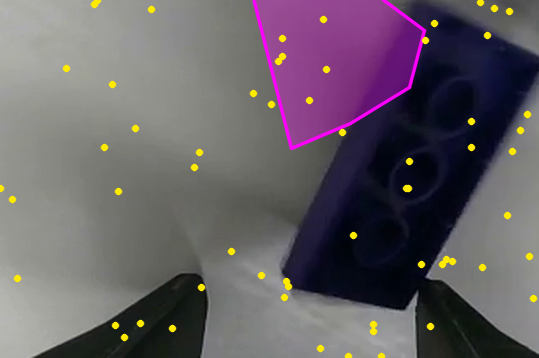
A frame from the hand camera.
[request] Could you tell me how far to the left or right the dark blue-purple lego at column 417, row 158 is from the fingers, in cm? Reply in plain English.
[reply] For the dark blue-purple lego at column 417, row 158: 2.4 cm right.
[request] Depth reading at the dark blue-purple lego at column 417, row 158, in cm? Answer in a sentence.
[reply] I'd say 12.9 cm.
